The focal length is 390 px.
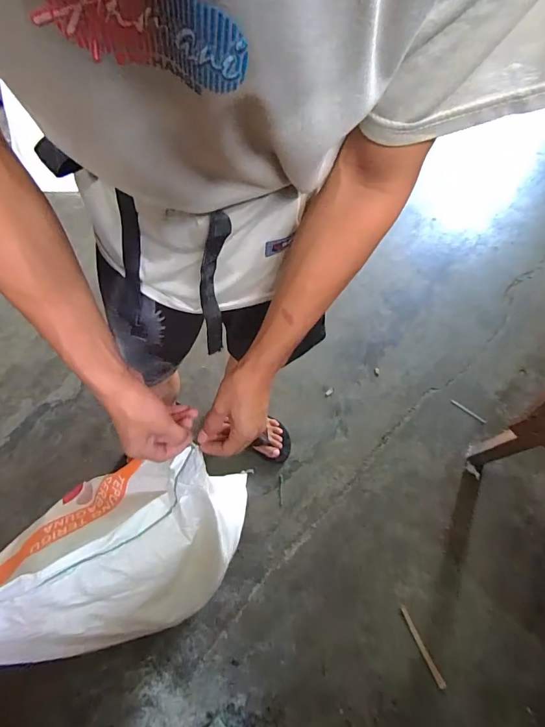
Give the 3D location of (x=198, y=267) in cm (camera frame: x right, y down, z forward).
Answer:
(-8.2, -10.7, 43.5)

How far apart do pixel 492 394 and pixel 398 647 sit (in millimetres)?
765

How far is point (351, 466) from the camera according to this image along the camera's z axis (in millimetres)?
1116

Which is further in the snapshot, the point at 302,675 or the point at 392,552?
the point at 392,552

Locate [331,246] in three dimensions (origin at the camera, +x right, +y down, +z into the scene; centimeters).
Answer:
(5.2, -10.2, 34.2)

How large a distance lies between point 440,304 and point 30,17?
139.6 centimetres

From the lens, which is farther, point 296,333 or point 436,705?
point 436,705

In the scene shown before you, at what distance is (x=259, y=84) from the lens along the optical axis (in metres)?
0.185

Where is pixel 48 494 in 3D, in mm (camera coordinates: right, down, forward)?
(-598, 350, 1047)

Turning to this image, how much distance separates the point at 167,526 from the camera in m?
0.528

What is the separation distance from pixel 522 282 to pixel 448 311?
1.102 feet

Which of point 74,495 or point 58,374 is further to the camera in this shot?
point 58,374

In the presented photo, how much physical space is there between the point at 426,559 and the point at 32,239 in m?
1.121

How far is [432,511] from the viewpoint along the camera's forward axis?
3.541 ft

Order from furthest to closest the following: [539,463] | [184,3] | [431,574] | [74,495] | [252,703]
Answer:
[539,463], [431,574], [252,703], [74,495], [184,3]

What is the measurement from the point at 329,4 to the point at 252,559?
3.481 ft

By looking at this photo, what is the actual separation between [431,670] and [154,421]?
0.982 meters

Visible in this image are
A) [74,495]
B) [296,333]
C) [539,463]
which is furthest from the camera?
[539,463]

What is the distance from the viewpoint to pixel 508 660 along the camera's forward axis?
955 millimetres

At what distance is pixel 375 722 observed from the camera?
0.876 metres

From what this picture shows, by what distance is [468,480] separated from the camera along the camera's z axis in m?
1.124

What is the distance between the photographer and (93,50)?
0.185 metres

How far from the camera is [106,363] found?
0.375m
